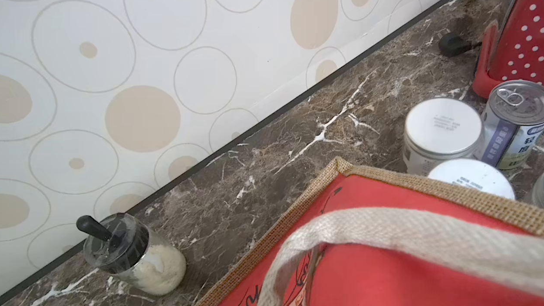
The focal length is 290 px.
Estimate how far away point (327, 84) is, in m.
0.570
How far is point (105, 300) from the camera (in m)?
0.413
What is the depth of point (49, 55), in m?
0.346
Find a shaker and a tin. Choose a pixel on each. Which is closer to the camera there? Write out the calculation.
Shaker: pixel (125, 248), depth ≈ 32.0 cm
Tin: pixel (521, 107), depth ≈ 36.0 cm
Depths: 32.0 < 36.0
Closer: shaker
